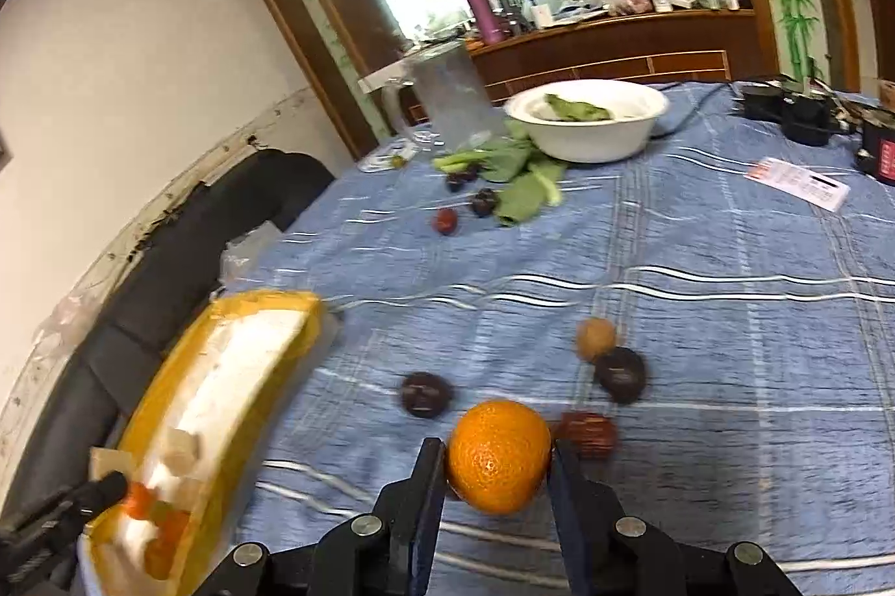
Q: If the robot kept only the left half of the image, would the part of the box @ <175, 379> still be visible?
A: yes
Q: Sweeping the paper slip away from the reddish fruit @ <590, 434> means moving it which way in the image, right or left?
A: right
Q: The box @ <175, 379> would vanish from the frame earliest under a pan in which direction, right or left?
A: right
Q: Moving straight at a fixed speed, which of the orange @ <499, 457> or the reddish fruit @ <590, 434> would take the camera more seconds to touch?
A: the reddish fruit
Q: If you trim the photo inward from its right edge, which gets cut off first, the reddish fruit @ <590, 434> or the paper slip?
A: the paper slip
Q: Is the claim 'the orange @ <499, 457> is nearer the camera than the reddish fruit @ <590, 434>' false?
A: no
